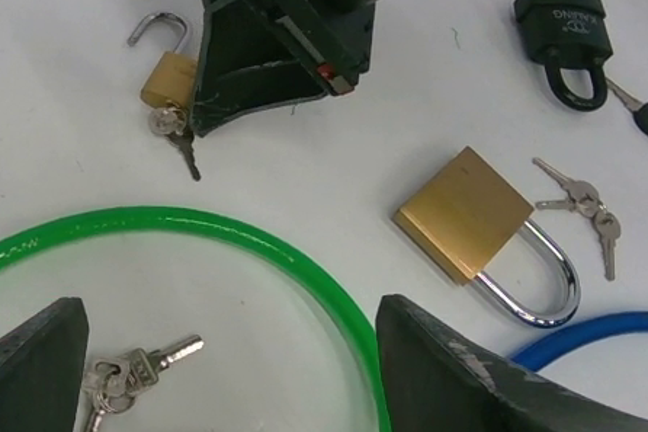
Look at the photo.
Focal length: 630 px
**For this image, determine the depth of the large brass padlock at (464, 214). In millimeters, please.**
I'd estimate 322 mm.

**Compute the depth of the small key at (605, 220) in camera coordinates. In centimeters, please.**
It's roughly 36.1 cm from the lens.

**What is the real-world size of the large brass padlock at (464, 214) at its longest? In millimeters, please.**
It's about 99 mm long.

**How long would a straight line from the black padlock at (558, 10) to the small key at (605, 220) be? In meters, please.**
The distance is about 0.141 m.

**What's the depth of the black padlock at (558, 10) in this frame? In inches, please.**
About 15.8 in from the camera.

